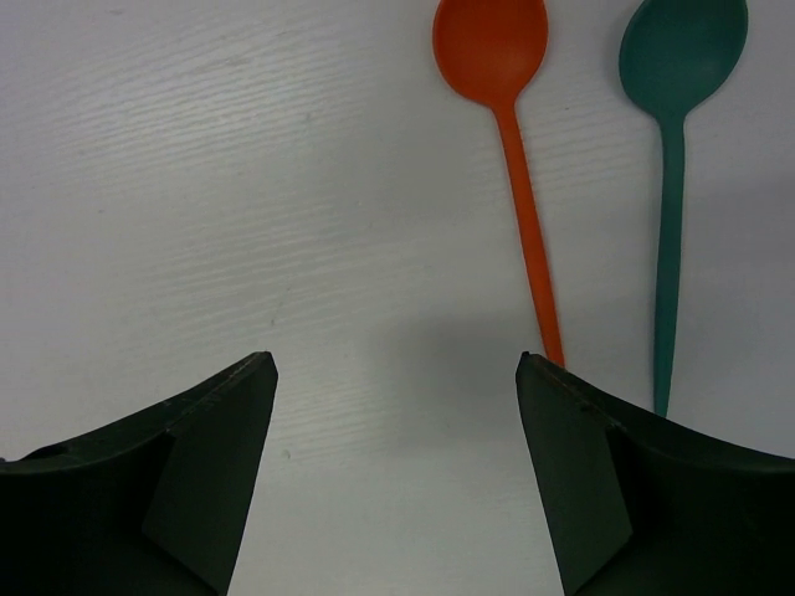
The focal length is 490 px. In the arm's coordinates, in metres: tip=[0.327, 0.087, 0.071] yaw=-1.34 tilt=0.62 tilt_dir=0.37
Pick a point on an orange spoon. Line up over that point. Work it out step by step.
Orange spoon: pixel (490, 42)
Spot straight below the gripper: (410, 308)
Offset right in the picture ≈ 0.030 m
Offset up in the picture ≈ 0.102 m
Picture right, in the arm's axes = (cos(yaw), sin(yaw)) = (cos(-1.34), sin(-1.34)) = (0.229, -0.973)
Picture up, in the arm's axes = (-sin(yaw), cos(yaw)) = (0.973, 0.229)
Move = offset right × picture right + offset up × picture up = 0.030 × (0.229, -0.973) + 0.102 × (0.973, 0.229) = (0.106, -0.006) m
Goal = tip + move = (0.327, 0.087) + (0.106, -0.006) = (0.433, 0.081) m
Distance to move = √(0.106² + (-0.006)²) = 0.106 m
Already lined up (within 0.02 m)? 0.106 ≥ 0.02, so no
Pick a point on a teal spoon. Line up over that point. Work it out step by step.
Teal spoon: pixel (683, 44)
Spot straight below the gripper: (410, 308)
Offset right in the picture ≈ 0.094 m
Offset up in the picture ≈ 0.099 m
Picture right, in the arm's axes = (cos(yaw), sin(yaw)) = (cos(-1.34), sin(-1.34)) = (0.229, -0.973)
Picture up, in the arm's axes = (-sin(yaw), cos(yaw)) = (0.973, 0.229)
Move = offset right × picture right + offset up × picture up = 0.094 × (0.229, -0.973) + 0.099 × (0.973, 0.229) = (0.118, -0.069) m
Goal = tip + move = (0.327, 0.087) + (0.118, -0.069) = (0.445, 0.018) m
Distance to move = √(0.118² + (-0.069)²) = 0.137 m
Already lined up (within 0.02 m)? 0.137 ≥ 0.02, so no
